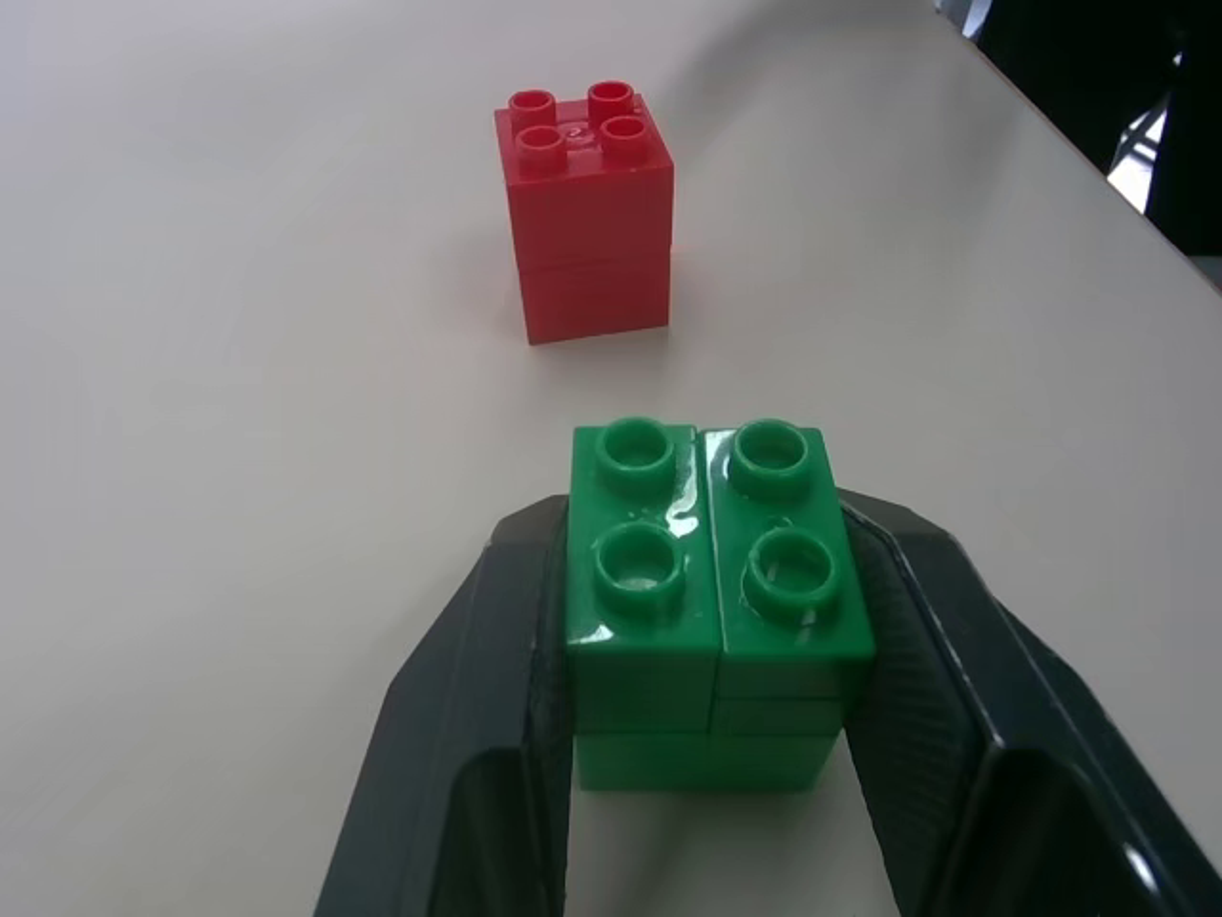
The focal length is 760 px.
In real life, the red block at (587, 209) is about 2.0 inches long.
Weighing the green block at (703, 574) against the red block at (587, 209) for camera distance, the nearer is the green block.
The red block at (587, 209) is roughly 1.3 inches across.
